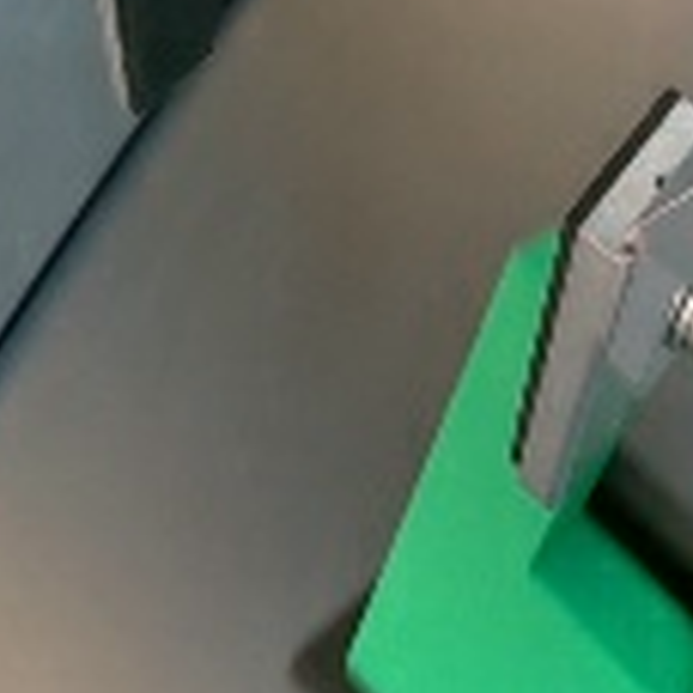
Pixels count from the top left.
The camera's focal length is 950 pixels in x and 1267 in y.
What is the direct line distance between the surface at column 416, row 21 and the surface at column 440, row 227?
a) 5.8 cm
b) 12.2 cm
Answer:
a) 5.8 cm
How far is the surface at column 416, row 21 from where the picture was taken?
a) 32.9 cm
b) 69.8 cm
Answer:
a) 32.9 cm
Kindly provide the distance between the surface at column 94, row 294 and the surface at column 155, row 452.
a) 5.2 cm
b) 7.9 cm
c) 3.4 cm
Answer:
a) 5.2 cm
